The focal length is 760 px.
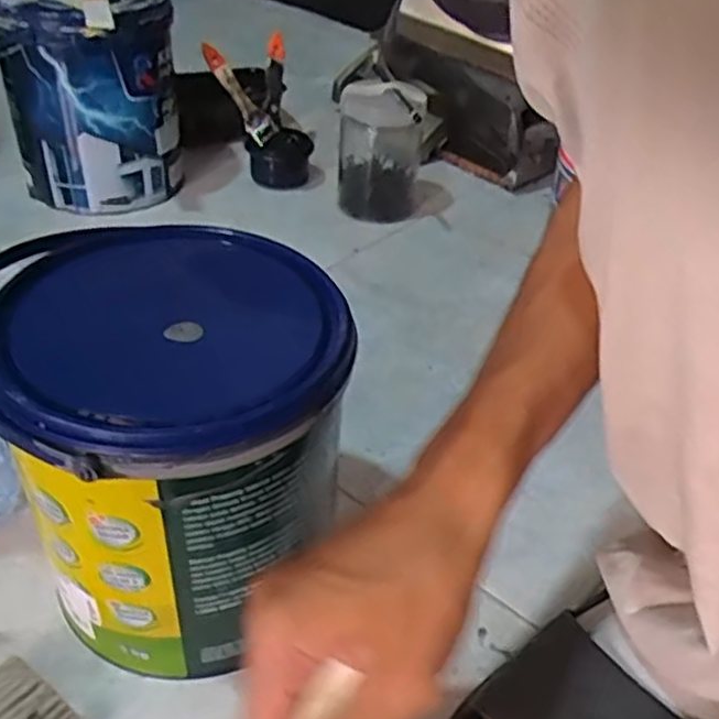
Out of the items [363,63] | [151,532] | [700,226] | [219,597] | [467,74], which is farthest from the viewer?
[363,63]

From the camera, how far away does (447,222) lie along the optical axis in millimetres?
883

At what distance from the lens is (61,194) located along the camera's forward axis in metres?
0.805

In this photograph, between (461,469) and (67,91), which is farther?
(67,91)

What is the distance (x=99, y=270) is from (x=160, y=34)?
0.445m

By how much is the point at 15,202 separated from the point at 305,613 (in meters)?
0.715

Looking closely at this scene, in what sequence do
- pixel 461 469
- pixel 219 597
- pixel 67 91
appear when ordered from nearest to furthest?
1. pixel 461 469
2. pixel 219 597
3. pixel 67 91

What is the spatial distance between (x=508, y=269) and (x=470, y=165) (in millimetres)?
240

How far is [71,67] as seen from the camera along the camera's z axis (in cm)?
72.5

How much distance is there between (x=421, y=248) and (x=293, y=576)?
595 mm

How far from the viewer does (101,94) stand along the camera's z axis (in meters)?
0.745

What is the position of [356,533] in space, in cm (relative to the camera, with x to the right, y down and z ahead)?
(-0.1, 6.8, 28.9)

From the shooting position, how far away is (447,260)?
0.817 meters

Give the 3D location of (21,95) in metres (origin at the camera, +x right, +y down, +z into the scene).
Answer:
(-0.329, -0.255, 0.752)

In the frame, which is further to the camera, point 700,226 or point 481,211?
point 481,211

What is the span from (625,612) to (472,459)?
164mm

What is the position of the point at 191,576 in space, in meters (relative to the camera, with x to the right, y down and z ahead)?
(-0.084, 0.109, 0.371)

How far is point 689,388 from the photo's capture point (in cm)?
24.2

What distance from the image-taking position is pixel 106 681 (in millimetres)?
424

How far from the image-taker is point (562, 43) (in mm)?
249

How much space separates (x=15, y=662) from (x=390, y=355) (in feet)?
1.309

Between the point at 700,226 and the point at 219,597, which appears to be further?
the point at 219,597

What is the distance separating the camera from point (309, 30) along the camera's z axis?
53.92 inches
